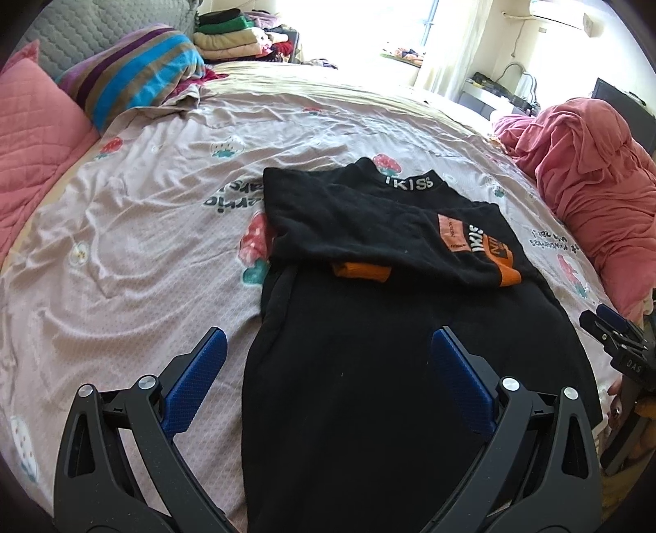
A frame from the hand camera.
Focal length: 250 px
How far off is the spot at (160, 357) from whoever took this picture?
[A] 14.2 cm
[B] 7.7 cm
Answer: A
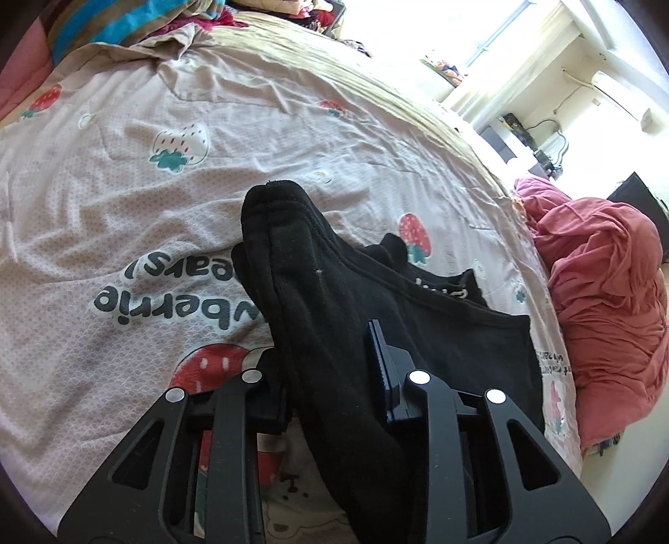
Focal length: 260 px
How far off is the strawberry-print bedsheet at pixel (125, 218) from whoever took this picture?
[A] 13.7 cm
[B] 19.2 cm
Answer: A
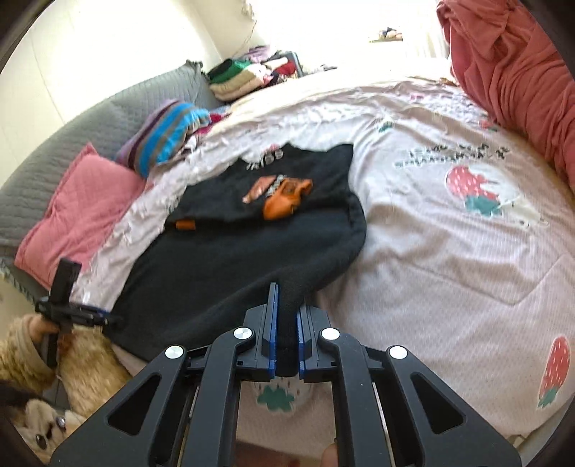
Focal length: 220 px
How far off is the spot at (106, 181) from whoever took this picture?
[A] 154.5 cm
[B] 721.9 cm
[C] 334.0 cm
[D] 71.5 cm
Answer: D
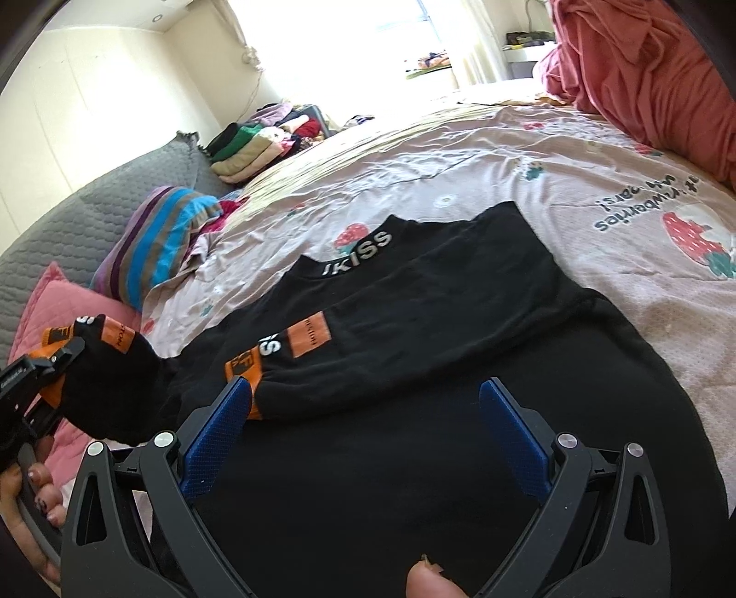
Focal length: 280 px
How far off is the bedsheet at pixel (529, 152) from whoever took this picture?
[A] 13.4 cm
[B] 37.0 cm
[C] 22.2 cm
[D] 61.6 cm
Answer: B
